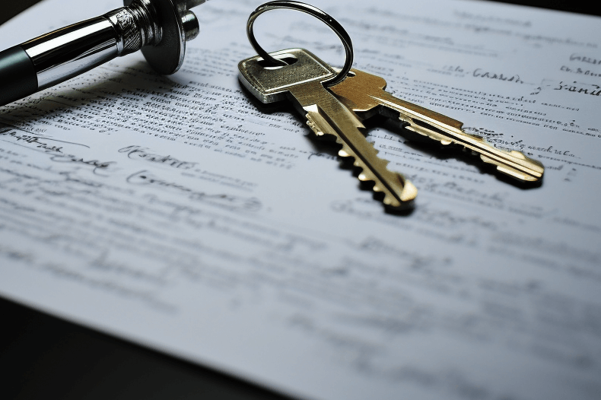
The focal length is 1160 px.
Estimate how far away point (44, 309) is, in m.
0.26
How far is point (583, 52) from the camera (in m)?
0.36
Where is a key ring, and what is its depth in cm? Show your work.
Pixel: (307, 11)
Endpoints: (249, 15), (351, 53)
Size in pixels = √((351 − 249)² + (53 − 15)²) = 109 px
Physical size ≈ 3.1 cm
Distance from the camera = focal length × physical size ÷ size in pixels = 1160 × 3.1 ÷ 109 = 33.0 cm
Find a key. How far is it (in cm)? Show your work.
Pixel: (430, 124)
Endpoints: (340, 82), (542, 176)
Size in pixels = √((542 − 340)² + (176 − 82)²) = 223 px
Physical size ≈ 5.9 cm
Distance from the camera = focal length × physical size ÷ size in pixels = 1160 × 5.9 ÷ 223 = 30.7 cm
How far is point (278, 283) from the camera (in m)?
0.26
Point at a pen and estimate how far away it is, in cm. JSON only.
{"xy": [55, 56], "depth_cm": 31.6}
